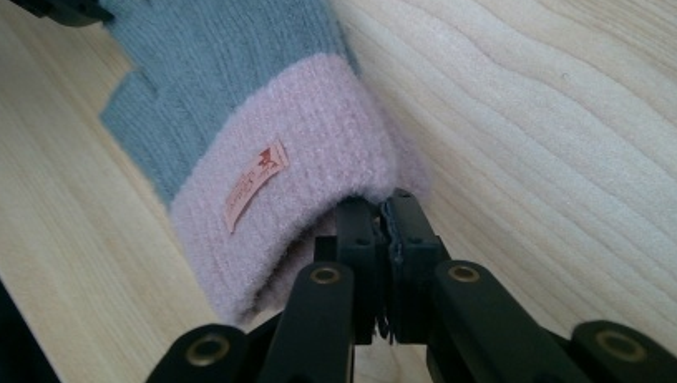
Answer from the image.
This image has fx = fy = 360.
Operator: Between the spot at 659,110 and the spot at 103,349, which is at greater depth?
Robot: the spot at 103,349
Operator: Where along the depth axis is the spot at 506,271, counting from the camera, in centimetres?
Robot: about 12.5 centimetres
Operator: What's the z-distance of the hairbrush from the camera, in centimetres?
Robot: hairbrush not found
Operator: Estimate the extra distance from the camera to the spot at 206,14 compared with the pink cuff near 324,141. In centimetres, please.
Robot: about 5.3 centimetres
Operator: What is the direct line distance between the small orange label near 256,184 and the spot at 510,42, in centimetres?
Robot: about 10.7 centimetres
